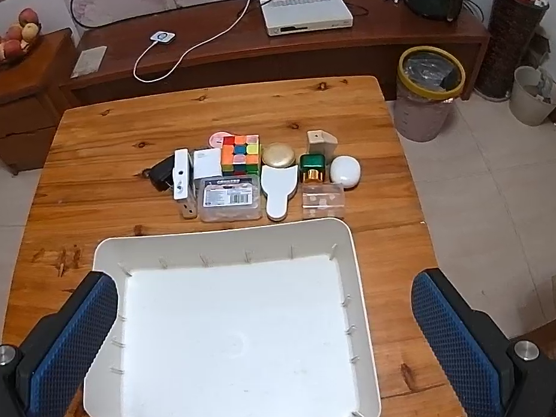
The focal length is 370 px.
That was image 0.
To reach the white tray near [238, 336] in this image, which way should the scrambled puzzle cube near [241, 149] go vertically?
down
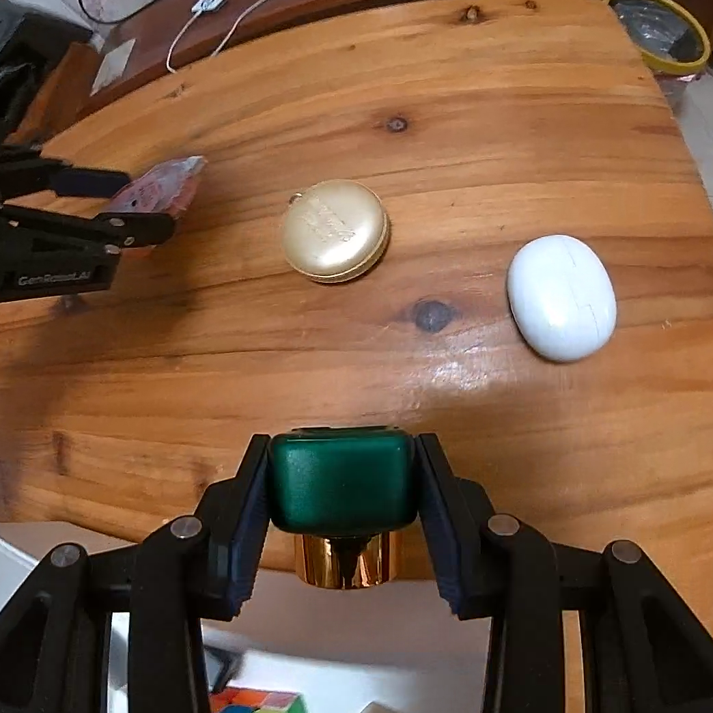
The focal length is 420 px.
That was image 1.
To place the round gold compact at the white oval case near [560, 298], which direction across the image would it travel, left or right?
right
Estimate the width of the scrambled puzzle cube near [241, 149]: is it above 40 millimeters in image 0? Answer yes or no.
yes
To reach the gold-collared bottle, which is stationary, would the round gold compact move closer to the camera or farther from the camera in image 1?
closer
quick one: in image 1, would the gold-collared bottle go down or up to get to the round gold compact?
up
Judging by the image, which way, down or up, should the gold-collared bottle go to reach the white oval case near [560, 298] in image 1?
up
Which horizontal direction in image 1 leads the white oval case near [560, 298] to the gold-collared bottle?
left
